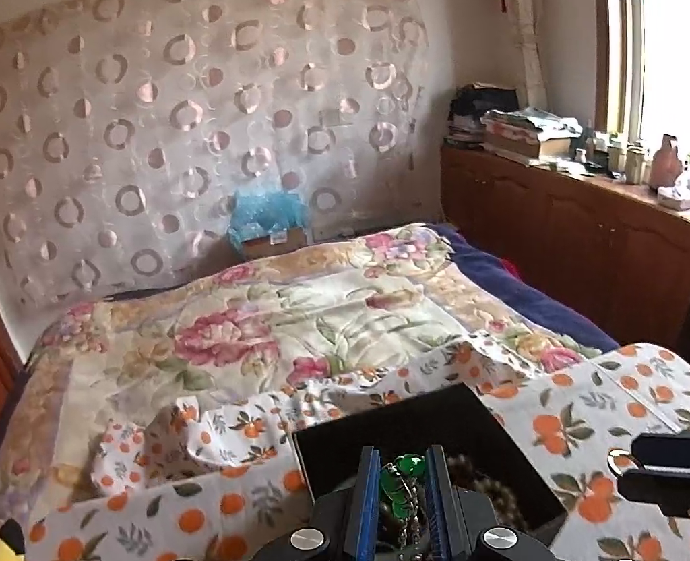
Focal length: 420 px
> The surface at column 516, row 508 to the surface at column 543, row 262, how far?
About 1.64 m.
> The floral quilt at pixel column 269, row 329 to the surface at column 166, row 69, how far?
About 1.39 m.
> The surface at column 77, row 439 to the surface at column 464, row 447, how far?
About 0.78 m.
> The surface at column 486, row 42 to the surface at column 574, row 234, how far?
About 1.33 m.
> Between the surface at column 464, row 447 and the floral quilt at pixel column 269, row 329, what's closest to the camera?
The surface at column 464, row 447.
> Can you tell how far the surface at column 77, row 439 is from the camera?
About 0.68 m.
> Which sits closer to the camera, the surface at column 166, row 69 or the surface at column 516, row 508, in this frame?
The surface at column 516, row 508.
